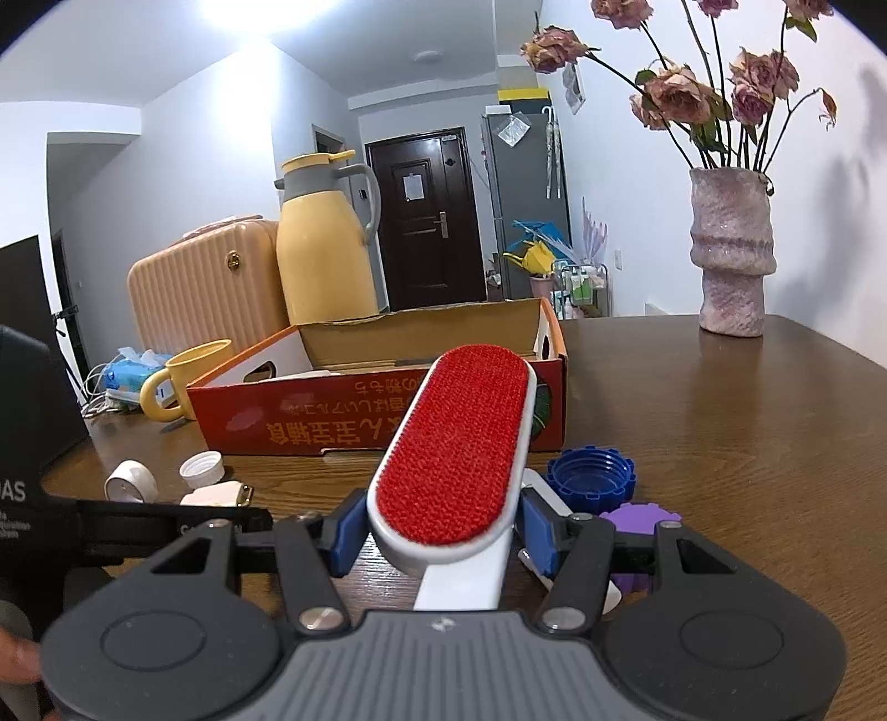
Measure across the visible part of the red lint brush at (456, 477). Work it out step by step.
True size: about 4.7 cm
Endpoints: (380, 463), (520, 489)
Size in pixels = sqrt((520 - 380)^2 + (489 - 463)^2) = 142 px
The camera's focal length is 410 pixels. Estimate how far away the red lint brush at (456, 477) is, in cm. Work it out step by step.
Distance = focal length * true size / size in pixels = 410 * 4.7 / 142 = 13.6 cm
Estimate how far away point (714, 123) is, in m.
0.354
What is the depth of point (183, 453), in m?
0.363
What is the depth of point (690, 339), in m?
0.482
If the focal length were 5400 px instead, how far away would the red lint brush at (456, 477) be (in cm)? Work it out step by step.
Distance = focal length * true size / size in pixels = 5400 * 4.7 / 142 = 178.7 cm
